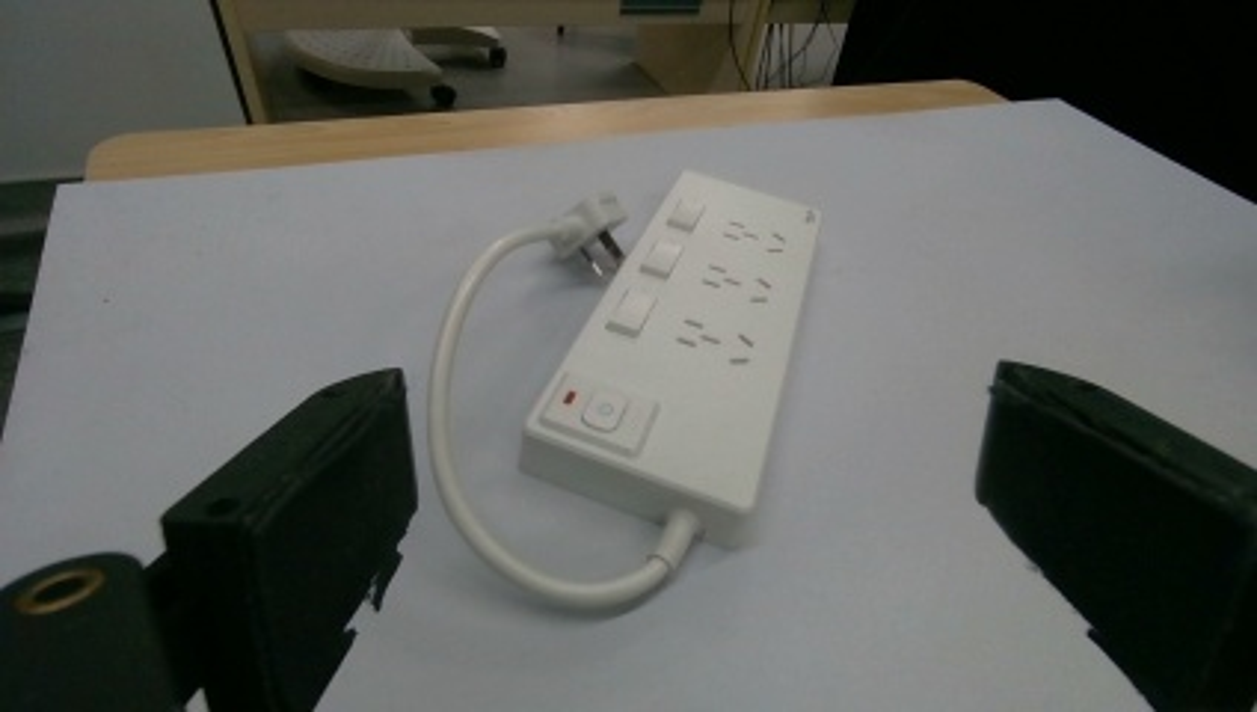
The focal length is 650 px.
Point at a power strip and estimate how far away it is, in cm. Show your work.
Location: (683, 336)
Opposite edges: (590, 315), (783, 381)
Apparent size = √((783 − 590)² + (381 − 315)²) = 204 px
True size ≈ 8.5 cm
Depth = focal length × true size / apparent size = 650 × 8.5 / 204 = 27.1 cm
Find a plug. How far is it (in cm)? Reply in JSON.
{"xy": [591, 235], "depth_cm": 31.1}
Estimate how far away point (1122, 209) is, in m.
0.479
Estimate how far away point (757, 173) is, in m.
0.438
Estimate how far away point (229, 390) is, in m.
0.251
